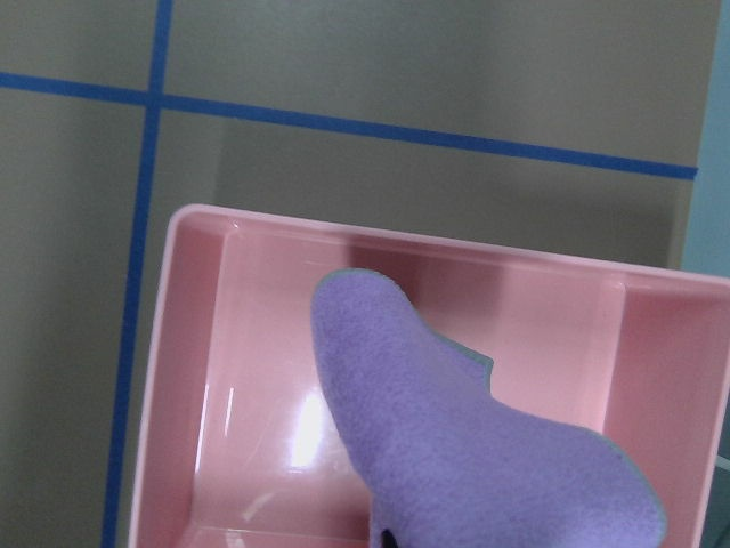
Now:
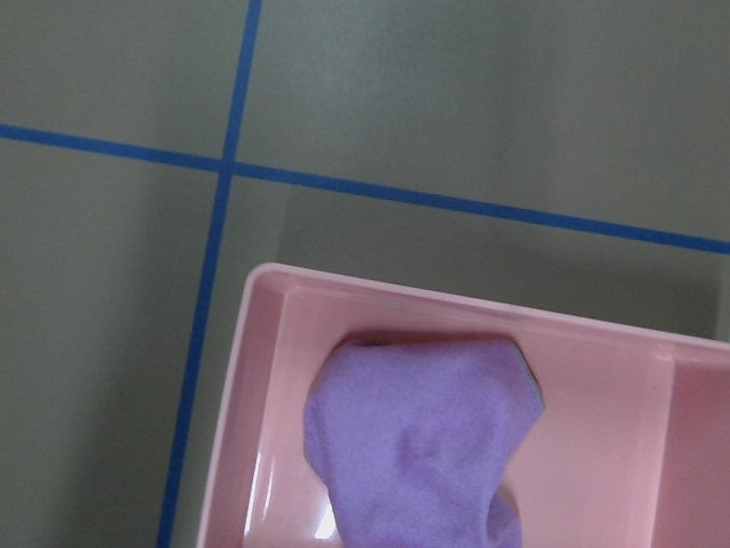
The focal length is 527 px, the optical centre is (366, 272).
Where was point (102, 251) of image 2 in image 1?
[26, 196]
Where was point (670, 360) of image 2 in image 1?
[621, 288]
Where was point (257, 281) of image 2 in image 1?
[181, 225]
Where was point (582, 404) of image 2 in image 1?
[534, 336]
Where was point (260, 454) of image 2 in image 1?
[210, 399]
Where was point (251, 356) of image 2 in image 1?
[185, 301]
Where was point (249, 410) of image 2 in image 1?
[189, 356]
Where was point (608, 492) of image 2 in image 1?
[559, 420]
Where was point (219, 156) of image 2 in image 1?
[145, 89]
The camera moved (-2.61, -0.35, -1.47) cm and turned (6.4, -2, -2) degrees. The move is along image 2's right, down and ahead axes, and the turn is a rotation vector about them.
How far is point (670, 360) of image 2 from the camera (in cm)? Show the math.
Same point in image 1: (621, 288)
Lens distortion: small
Corrected for the turn = (621, 288) rotated by (-6.4, 2, 2) degrees = (645, 358)
Parallax in x = 645 - 670 = -25 px
Pixels from centre = 645 - 366 = 279 px
Depth = (focal length · move right - pixels from centre · move ahead) / parallax = (527 · (-2.61) - 279 · (-1.47)) / (-25) = (-1375.47 - (-410.13)) / (-25) = -965.34 / (-25) = 38.6 cm
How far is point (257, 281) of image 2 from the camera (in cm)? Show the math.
Same point in image 1: (181, 225)
Lens distortion: small
Corrected for the turn = (181, 225) rotated by (-6.4, 2, 2) degrees = (203, 278)
Parallax in x = 203 - 257 = -54 px
Pixels from centre = 203 - 366 = -163 px
Depth = (focal length · move right - pixels from centre · move ahead) / parallax = (527 · (-2.61) - (-163) · (-1.47)) / (-54) = (-1375.47 - 239.61) / (-54) = -1615.08 / (-54) = 29.9 cm
